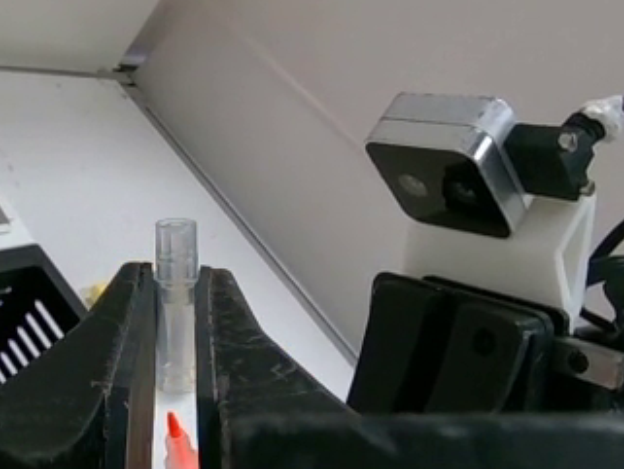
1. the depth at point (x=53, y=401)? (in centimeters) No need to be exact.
8 centimeters.
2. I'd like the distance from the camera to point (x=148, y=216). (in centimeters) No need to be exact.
79 centimeters.
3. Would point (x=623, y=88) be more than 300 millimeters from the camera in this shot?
Yes.
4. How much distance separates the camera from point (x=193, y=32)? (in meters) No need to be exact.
1.00 meters.
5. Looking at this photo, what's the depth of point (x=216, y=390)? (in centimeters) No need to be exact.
9 centimeters.
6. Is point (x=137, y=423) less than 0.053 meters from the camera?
No.
